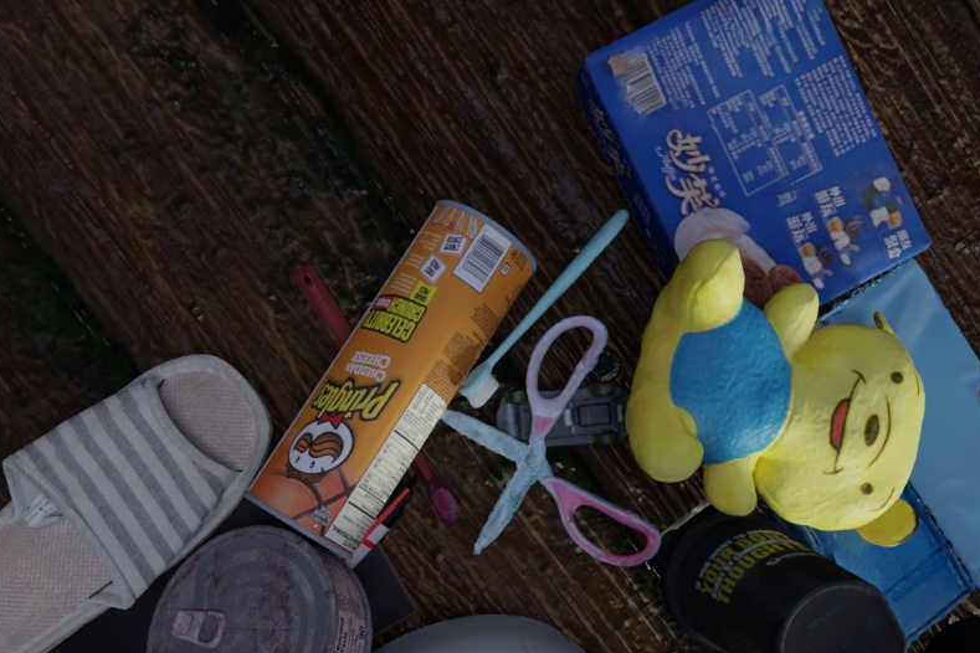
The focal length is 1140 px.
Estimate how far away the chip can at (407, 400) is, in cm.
69.7
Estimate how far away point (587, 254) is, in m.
0.714
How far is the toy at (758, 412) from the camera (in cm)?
69.1
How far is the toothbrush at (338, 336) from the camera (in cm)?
74.1
